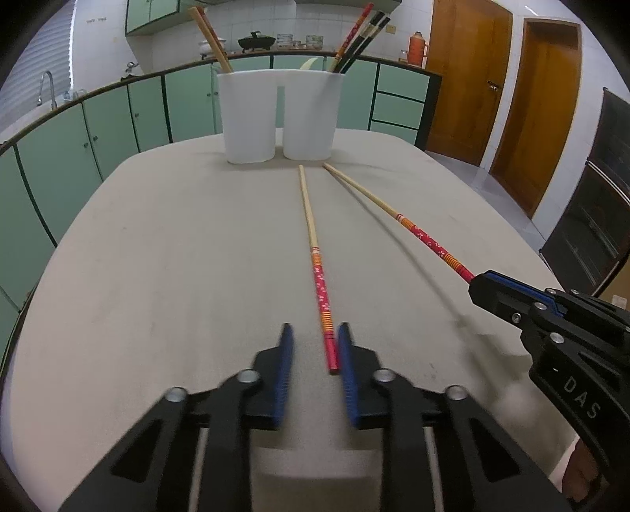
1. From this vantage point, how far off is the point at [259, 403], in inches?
2.7
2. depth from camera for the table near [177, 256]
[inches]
6.4
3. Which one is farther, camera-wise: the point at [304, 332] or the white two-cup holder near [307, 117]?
white two-cup holder near [307, 117]
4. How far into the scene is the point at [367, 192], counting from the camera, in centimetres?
22.4
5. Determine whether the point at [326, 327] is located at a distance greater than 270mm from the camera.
nope
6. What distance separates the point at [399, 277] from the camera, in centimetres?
16.3
